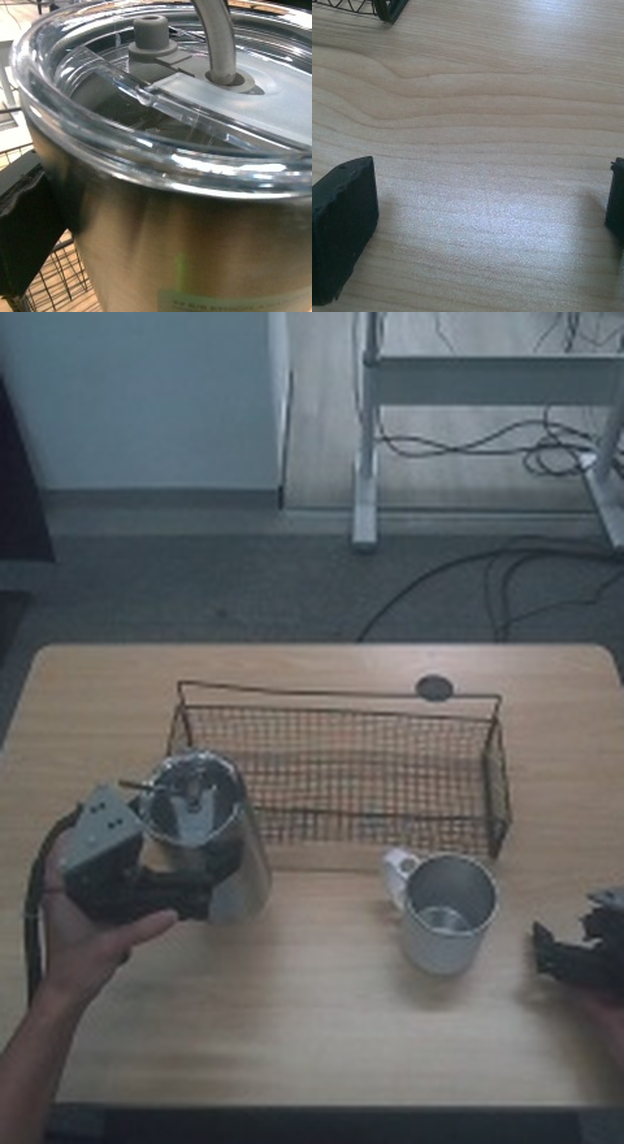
The surface at (61, 280) is less than 200 mm from camera, true? Answer yes or no. -> No
Report the depth value at the surface at (13, 131). -> Around 475 mm.
From the camera's point of view, which is nearer: the surface at (61, 253) or the surface at (3, 78)? -> The closer one is the surface at (61, 253).
What is the distance between the camera and the surface at (3, 16)? -> That's 1751 mm.
Measure how far the surface at (3, 16) and the surface at (3, 78) are from each other. -> They're about 380 mm apart.
